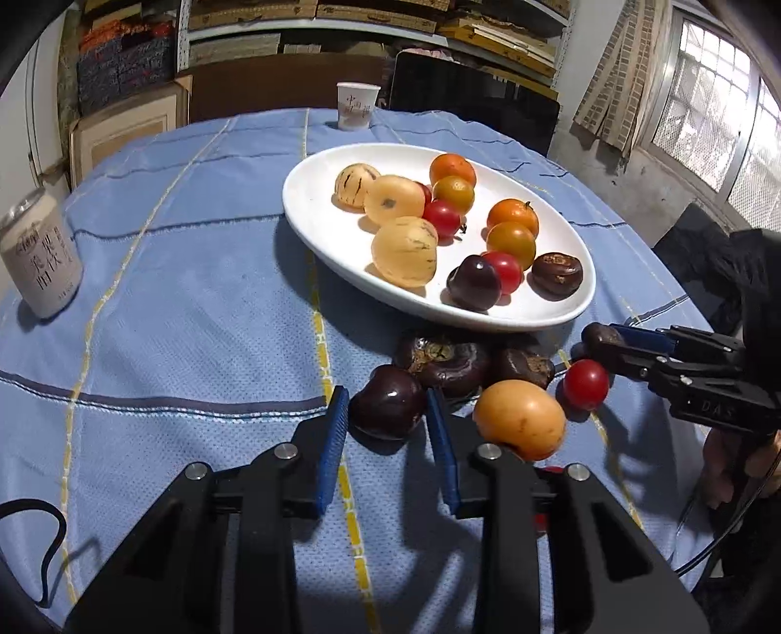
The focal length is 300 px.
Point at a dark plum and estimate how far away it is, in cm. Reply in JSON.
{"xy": [388, 402], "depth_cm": 11.7}
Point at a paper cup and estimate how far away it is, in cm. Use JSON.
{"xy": [357, 106], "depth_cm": 39.5}
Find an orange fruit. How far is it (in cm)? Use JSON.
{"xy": [520, 419], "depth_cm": 10.6}
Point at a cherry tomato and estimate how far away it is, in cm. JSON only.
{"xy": [586, 383], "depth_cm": 13.8}
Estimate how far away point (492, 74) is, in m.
1.007
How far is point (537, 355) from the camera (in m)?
0.150
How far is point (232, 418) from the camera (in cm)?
12.0
